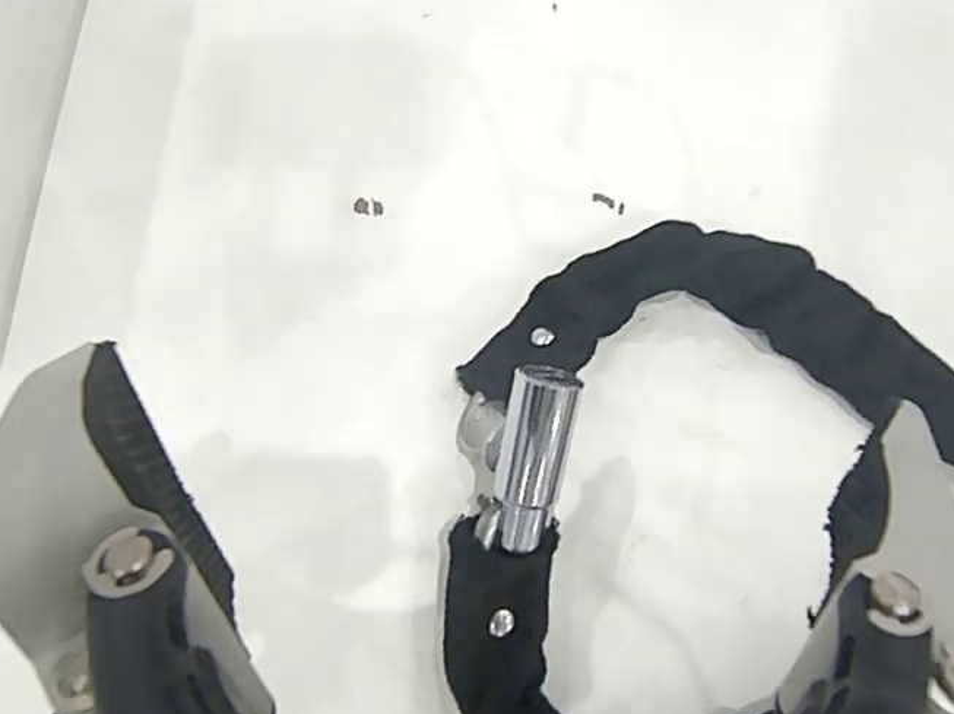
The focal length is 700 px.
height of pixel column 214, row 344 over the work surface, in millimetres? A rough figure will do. 0
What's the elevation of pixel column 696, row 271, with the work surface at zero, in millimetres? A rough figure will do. 17
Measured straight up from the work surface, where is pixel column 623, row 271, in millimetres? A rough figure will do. 19
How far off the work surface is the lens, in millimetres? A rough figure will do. 215
